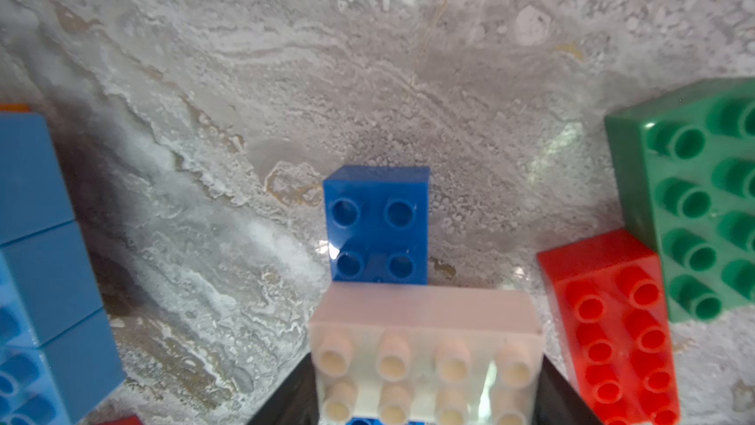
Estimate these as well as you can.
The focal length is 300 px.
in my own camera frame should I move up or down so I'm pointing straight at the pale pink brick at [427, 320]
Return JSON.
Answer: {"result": "up"}
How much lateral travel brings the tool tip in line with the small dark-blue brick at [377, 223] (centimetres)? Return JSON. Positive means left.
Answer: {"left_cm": 1.4}
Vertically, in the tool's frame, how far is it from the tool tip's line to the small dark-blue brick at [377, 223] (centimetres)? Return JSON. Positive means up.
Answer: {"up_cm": 4.0}
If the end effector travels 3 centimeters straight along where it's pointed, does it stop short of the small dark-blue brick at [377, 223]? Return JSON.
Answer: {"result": false}
